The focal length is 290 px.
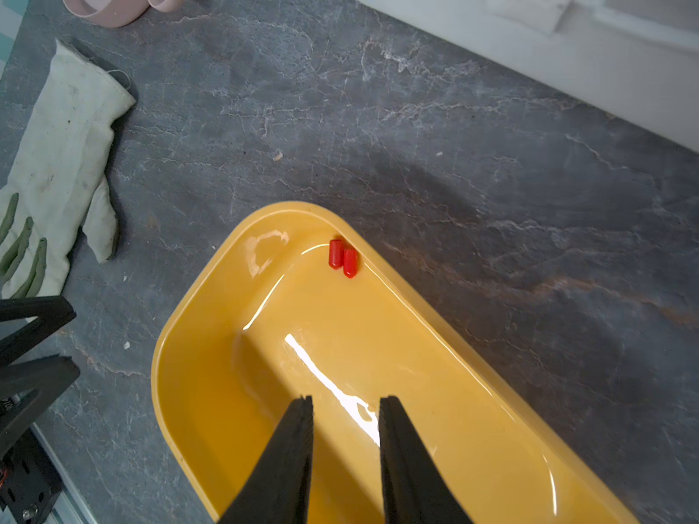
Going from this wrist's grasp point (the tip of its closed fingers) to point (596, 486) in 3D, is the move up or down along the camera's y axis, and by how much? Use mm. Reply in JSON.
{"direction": "down", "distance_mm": 30}

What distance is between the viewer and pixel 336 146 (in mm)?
213

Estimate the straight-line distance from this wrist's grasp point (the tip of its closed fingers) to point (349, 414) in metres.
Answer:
0.122

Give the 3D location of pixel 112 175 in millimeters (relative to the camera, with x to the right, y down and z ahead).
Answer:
(-234, -80, 283)

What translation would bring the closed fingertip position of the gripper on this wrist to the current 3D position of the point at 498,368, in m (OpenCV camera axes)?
(0.091, 0.012, 0.085)

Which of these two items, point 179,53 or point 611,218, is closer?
point 611,218

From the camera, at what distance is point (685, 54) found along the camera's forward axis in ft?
0.347

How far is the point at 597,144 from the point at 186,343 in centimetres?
27.3

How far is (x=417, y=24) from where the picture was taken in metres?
0.186

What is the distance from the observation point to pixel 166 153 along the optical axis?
0.262m

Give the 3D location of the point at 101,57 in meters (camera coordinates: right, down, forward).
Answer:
(-0.253, -0.194, 0.288)

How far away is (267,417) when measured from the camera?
0.222 metres

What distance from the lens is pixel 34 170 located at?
0.310 meters

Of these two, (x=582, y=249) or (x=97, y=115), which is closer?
(x=582, y=249)

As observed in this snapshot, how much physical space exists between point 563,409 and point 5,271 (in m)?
0.528

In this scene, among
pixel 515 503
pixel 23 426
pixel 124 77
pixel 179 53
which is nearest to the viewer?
pixel 23 426

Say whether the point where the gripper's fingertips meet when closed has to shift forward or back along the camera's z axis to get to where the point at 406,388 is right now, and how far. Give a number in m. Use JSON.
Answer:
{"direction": "forward", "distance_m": 0.098}

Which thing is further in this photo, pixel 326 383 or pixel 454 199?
pixel 326 383

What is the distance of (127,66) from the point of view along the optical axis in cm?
27.6

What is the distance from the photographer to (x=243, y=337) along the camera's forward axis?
0.233 meters

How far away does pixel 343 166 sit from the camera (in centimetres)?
21.1

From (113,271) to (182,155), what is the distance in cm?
12.9

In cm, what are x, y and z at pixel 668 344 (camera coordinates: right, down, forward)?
(16.8, 4.0, 15.8)

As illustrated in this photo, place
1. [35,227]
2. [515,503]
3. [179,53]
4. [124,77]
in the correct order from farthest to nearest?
[35,227], [124,77], [179,53], [515,503]

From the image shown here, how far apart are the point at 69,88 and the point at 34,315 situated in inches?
9.98

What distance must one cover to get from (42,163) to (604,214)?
500mm

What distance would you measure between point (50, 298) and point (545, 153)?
31.0 cm
